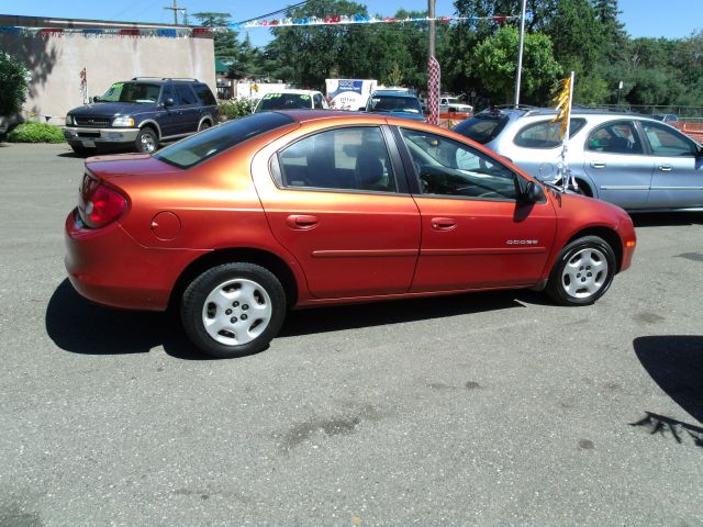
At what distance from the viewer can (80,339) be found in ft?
13.7

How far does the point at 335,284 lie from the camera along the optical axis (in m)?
4.16

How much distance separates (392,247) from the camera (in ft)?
13.9

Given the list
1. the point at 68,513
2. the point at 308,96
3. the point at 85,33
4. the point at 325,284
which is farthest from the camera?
the point at 85,33

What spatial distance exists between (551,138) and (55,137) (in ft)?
49.2

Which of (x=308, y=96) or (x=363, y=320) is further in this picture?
(x=308, y=96)

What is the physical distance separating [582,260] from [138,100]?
12682 mm

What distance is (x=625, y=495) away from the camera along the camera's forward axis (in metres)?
2.84

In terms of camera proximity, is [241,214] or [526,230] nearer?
[241,214]

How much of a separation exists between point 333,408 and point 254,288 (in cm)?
96

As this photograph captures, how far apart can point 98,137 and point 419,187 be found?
11439 mm

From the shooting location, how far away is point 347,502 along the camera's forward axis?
8.87 feet

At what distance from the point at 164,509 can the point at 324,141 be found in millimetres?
2503

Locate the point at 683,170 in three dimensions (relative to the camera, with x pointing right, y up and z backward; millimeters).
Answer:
(4558, 1273, -8328)

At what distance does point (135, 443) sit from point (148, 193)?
1431mm

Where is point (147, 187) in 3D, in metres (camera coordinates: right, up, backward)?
(-1.22, 0.46, -3.63)

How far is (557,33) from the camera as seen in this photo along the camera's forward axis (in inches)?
1857

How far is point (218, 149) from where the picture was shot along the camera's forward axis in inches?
158

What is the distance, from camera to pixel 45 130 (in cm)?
1748

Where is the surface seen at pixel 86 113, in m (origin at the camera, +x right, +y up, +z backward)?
(-6.08, 3.43, -13.91)

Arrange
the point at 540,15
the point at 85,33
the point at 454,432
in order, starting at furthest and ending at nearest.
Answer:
1. the point at 540,15
2. the point at 85,33
3. the point at 454,432

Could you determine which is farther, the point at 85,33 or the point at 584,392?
the point at 85,33

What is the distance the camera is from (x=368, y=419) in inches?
133
